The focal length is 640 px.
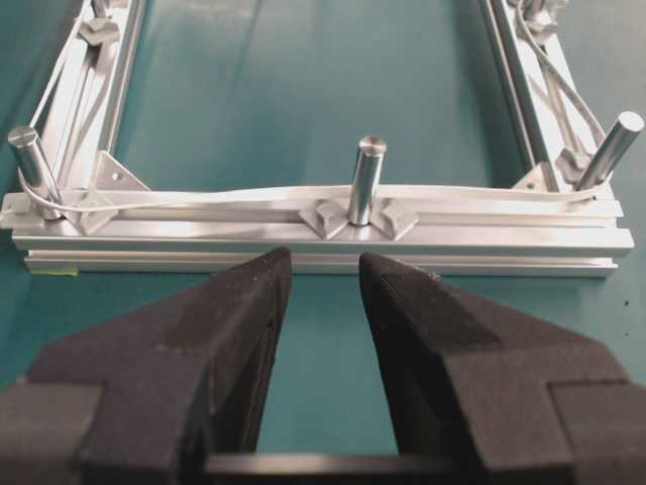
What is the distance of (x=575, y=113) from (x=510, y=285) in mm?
116

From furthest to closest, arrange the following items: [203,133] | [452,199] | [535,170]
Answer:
[203,133] > [535,170] > [452,199]

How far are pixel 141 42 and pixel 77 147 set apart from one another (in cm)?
11.7

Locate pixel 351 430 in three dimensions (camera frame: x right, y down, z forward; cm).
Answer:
(1.8, 8.6, 28.8)

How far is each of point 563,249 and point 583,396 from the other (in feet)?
0.89

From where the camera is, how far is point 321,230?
0.31 meters

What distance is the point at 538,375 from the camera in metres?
0.07

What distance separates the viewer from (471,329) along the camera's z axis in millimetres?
86

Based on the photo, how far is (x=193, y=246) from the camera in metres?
0.31

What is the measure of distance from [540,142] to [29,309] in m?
0.29

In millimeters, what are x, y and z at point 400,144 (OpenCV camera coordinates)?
(54, -56, 388)

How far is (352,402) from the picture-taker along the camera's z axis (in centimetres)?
29.6

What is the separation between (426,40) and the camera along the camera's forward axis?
17.51 inches

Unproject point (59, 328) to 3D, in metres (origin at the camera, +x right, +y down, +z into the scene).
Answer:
(-0.121, 0.043, 0.306)

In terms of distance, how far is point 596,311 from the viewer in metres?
0.33

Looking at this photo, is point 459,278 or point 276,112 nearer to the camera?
point 459,278

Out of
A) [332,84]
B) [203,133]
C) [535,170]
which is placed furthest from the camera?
[332,84]

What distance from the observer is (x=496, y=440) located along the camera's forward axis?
0.07m

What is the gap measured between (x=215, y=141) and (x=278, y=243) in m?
0.10

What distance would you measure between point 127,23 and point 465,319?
0.37 metres

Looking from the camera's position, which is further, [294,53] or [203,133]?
[294,53]

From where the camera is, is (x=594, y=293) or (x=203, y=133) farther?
(x=203, y=133)

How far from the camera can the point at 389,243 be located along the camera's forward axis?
1.027ft
